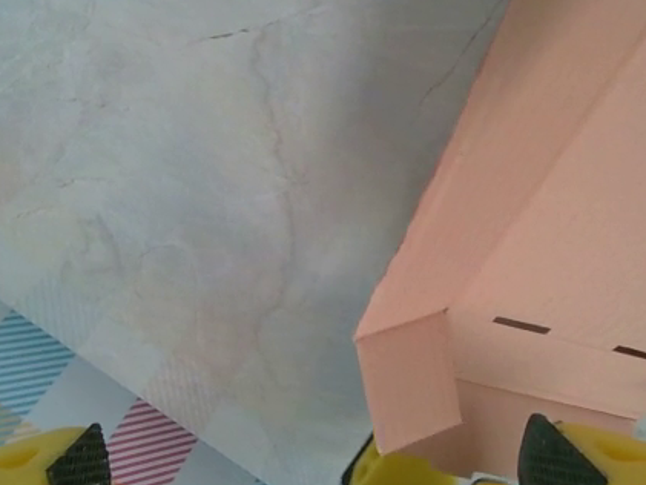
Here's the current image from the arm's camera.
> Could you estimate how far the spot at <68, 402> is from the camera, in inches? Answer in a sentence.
The camera is separated from the spot at <68, 402> by 26.2 inches.
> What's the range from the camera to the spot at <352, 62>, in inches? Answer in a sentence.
The spot at <352, 62> has a depth from the camera of 7.6 inches.
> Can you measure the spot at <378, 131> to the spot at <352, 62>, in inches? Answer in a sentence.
The Euclidean distance from the spot at <378, 131> to the spot at <352, 62> measures 1.1 inches.
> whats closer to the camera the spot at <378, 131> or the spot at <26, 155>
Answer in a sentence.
Looking at the spot at <378, 131> and the spot at <26, 155>, the camera sits closer to the spot at <378, 131>.
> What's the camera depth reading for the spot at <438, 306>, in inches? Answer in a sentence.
The spot at <438, 306> has a depth from the camera of 8.4 inches.
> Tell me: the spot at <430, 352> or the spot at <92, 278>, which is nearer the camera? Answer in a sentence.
The nearer to the camera, of the spot at <430, 352> and the spot at <92, 278>, is the spot at <430, 352>.
